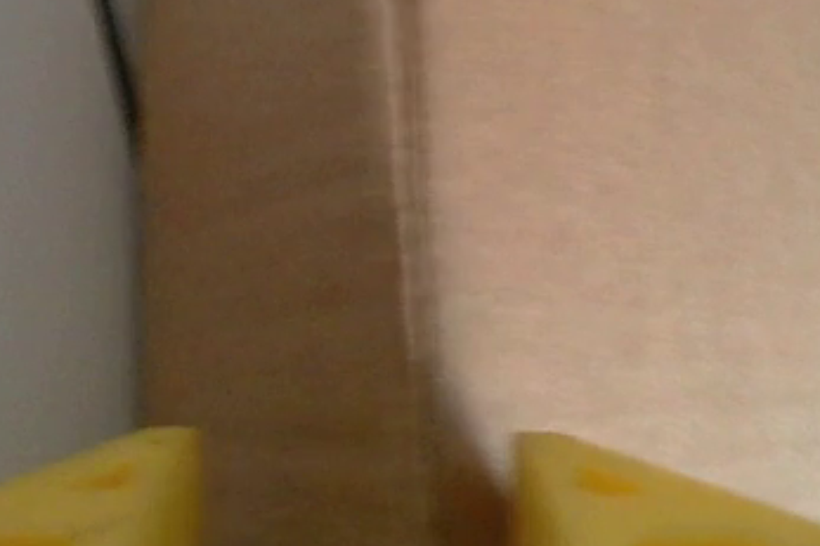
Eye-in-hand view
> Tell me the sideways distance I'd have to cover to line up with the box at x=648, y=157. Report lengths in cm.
4.2 to the right
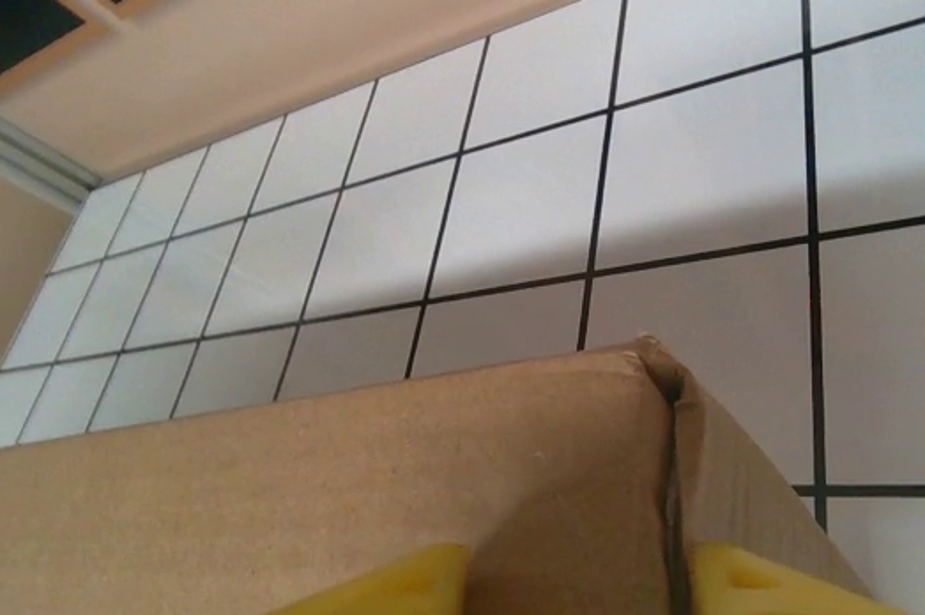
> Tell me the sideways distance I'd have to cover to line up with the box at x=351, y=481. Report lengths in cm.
3.6 to the left
